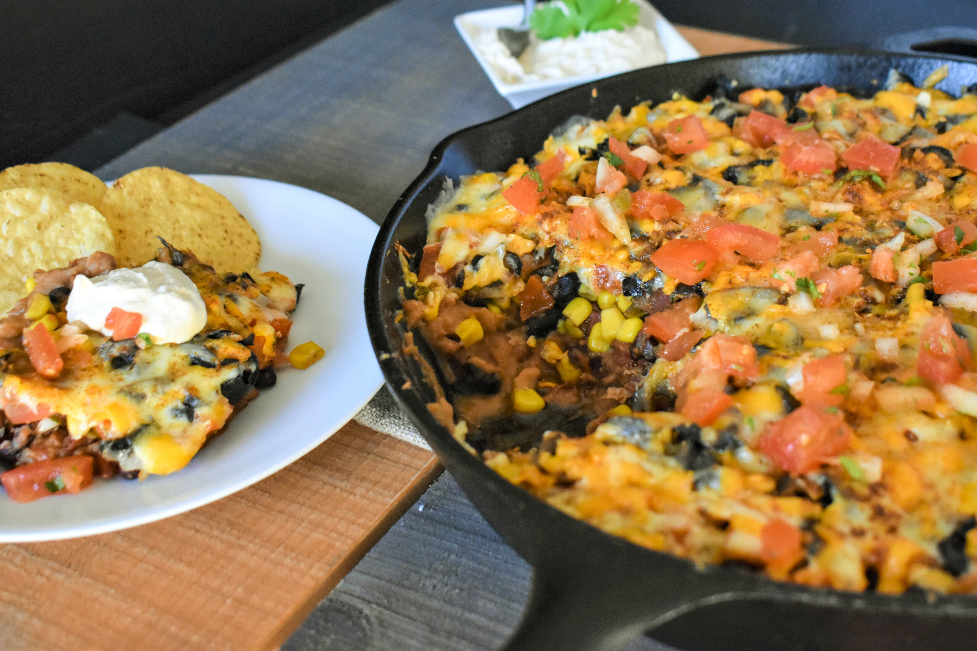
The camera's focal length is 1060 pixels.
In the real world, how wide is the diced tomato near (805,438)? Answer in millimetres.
16 mm.
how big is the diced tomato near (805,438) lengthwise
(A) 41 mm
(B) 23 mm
(B)
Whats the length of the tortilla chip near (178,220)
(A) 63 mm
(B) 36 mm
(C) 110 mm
(A)
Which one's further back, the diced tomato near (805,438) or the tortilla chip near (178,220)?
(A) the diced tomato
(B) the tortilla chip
(B)
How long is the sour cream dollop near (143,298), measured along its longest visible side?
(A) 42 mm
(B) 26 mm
(A)
